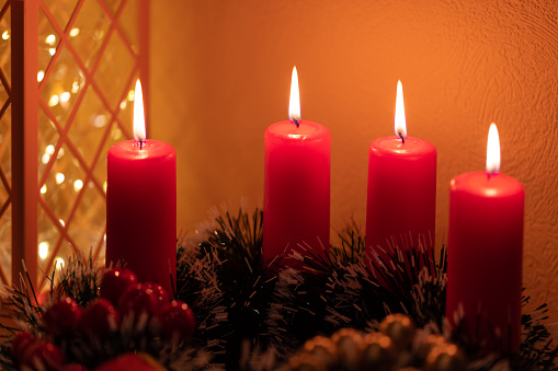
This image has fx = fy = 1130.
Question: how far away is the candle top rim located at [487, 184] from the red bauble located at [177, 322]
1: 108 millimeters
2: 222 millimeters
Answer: 2

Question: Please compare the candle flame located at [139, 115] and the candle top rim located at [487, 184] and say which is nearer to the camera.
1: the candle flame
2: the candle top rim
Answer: 2

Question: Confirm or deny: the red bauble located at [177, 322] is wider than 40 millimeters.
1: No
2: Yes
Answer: 1

